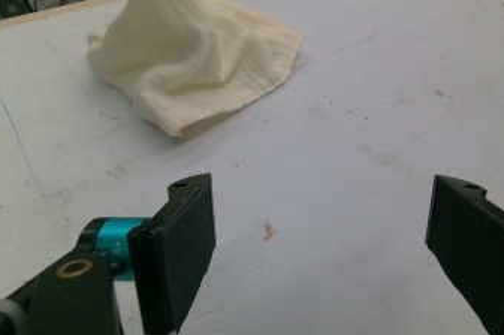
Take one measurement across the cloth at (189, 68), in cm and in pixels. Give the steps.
True span ≈ 15.5 cm
Opposite edges: (94, 68), (290, 68)
Apparent span = 290 - 94 = 196 px
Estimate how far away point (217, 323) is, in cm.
14.9
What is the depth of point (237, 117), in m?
0.244
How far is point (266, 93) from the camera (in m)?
0.265
